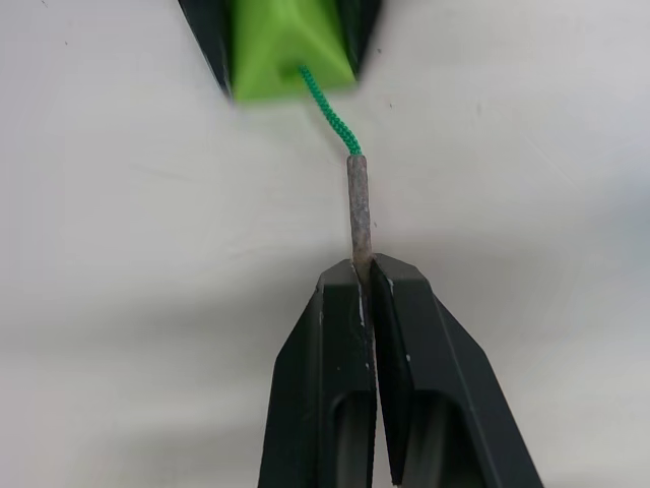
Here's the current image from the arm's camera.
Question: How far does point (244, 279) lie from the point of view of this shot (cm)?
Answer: 10.1

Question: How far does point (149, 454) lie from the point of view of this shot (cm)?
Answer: 9.3

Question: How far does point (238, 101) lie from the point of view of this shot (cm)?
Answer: 10.6

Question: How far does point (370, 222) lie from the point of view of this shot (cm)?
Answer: 10.3

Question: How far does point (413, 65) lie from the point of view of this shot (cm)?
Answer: 11.1

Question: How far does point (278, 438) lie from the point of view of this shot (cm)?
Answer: 5.8

